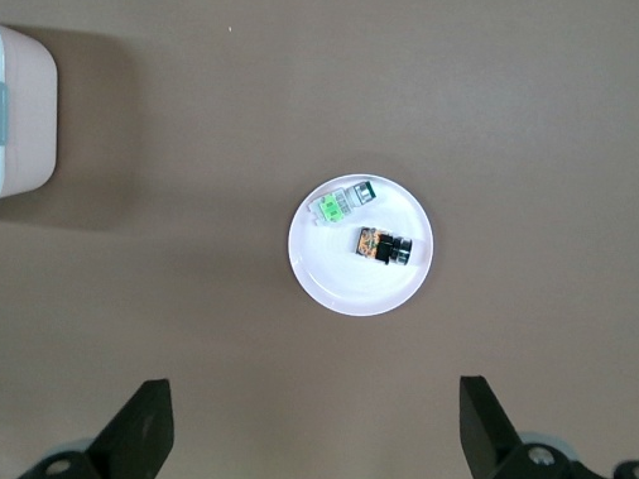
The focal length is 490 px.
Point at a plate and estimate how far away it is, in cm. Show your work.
Position in the image: (334, 276)
Edges: (288, 245), (433, 245)
Span in pixels = 433 - 288 = 145 px
True span ≈ 18.6 cm
Depth = focal length * true span / span in pixels = 490 * 18.6 / 145 = 62.9 cm
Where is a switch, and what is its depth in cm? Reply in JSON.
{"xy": [383, 247], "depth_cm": 62.6}
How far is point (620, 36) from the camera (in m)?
0.588
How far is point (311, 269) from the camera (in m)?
0.646
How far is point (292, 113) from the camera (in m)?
0.624
